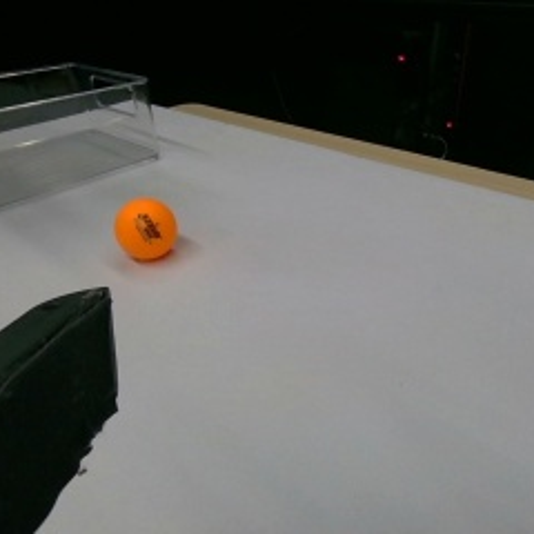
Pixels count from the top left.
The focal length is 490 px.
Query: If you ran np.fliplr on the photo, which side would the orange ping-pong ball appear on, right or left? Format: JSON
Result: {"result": "right"}
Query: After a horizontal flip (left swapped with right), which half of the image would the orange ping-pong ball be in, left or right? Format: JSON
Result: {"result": "right"}
